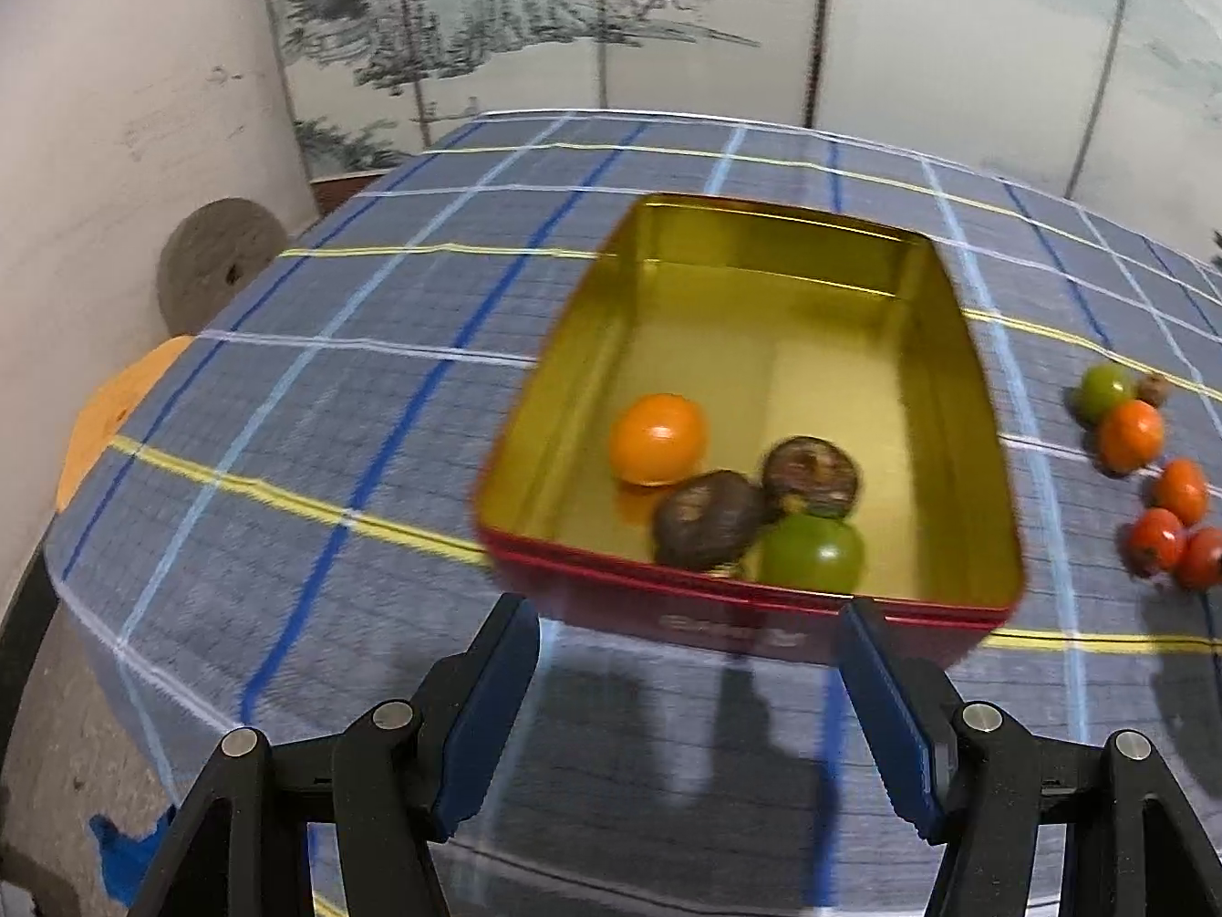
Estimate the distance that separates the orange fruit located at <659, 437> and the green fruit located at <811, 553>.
7.1 centimetres
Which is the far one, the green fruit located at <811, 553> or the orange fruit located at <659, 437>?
the orange fruit
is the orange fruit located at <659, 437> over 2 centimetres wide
yes
